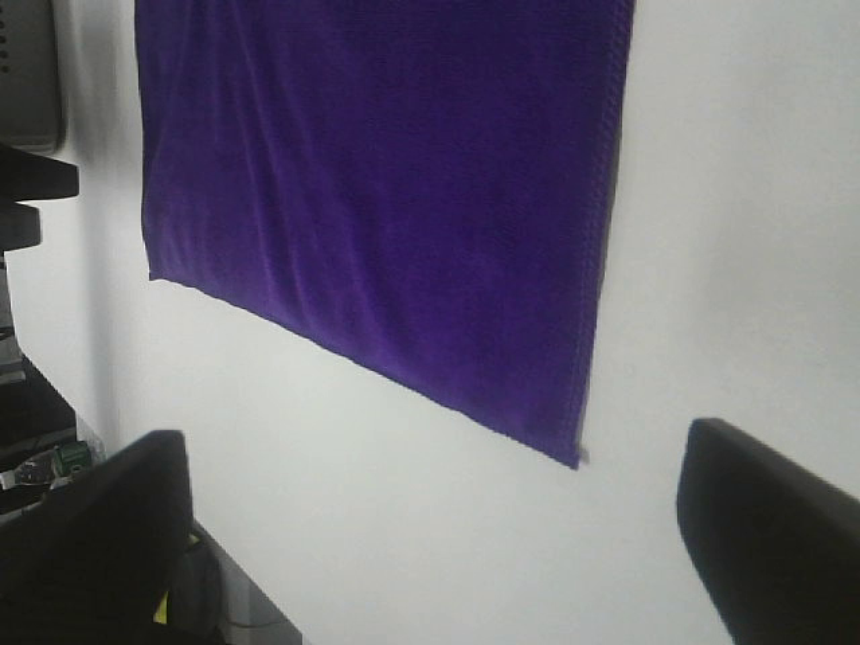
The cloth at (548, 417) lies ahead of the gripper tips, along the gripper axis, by 0.09 m.
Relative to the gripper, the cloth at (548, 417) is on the right.
